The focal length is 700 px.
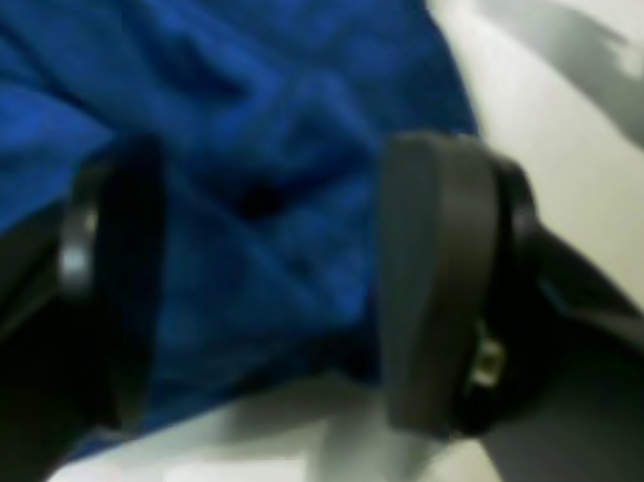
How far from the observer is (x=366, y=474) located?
6.41 inches

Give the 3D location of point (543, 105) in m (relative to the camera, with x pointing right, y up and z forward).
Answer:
(0.058, 0.036, 0.185)

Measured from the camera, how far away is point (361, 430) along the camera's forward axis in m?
0.17

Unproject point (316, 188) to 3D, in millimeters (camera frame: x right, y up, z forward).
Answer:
(-1, 12, 160)

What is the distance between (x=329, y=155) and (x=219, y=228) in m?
0.03

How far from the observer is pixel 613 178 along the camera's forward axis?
0.597 ft

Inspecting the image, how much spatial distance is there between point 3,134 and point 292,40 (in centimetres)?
7.6

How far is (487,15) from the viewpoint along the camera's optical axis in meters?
0.19

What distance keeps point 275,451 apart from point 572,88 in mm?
121

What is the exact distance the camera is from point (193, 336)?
154mm

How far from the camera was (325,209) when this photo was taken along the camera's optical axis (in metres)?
0.16

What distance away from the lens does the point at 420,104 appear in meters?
0.18

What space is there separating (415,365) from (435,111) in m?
0.10

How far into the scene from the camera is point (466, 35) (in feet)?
0.62

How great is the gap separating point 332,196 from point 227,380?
4.9cm

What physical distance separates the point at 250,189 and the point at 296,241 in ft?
0.05

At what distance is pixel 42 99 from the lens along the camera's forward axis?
17.0 centimetres

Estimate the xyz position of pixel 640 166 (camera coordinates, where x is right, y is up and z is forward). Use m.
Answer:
(0.082, 0.019, 0.183)
